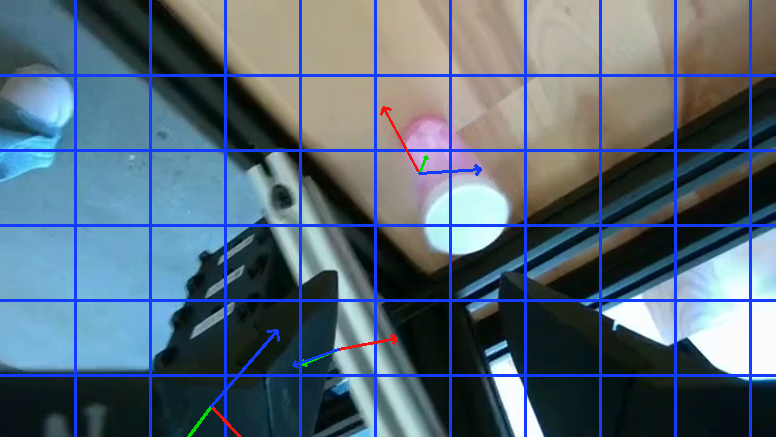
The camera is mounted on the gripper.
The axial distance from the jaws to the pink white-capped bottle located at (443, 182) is 21 millimeters.
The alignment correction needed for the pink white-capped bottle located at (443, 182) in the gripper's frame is 6 millimeters right and 24 millimeters up.
